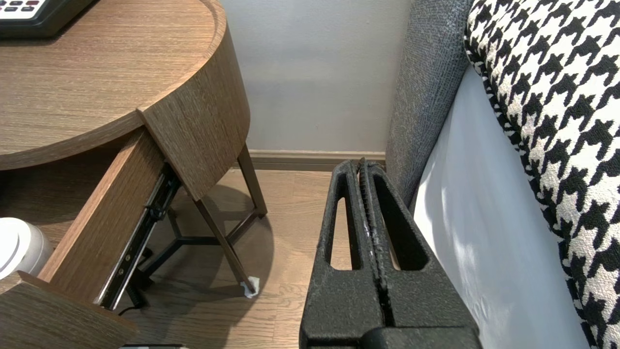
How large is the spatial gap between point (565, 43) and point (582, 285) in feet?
0.368

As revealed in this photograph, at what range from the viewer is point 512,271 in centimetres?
23.1

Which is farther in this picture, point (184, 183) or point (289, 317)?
point (289, 317)

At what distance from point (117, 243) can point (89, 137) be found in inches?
4.12

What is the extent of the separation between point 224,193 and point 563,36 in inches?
38.00

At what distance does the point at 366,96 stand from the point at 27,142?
2.062 feet

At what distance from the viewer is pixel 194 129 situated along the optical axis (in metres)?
0.366

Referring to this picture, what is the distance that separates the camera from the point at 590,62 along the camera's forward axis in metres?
0.134

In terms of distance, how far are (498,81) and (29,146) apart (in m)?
0.379

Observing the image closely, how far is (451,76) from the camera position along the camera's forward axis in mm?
351

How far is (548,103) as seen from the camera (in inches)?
6.00

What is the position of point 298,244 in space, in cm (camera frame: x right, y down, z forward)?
(-3.9, 19.6, 90.6)

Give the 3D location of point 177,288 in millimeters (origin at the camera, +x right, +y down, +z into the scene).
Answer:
(-360, 300, 836)

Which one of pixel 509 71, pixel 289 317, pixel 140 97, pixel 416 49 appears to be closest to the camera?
pixel 509 71

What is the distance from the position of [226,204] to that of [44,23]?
667mm

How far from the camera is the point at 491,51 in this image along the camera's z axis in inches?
7.64

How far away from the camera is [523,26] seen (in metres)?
0.172

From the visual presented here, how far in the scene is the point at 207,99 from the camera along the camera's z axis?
35.2 cm

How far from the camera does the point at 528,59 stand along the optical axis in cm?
16.5

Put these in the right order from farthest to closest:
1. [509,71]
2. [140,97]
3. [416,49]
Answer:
[416,49]
[140,97]
[509,71]

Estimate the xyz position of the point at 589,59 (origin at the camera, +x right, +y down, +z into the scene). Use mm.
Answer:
(121, -51, 134)

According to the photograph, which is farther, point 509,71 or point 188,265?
point 188,265

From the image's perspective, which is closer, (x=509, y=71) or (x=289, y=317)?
(x=509, y=71)
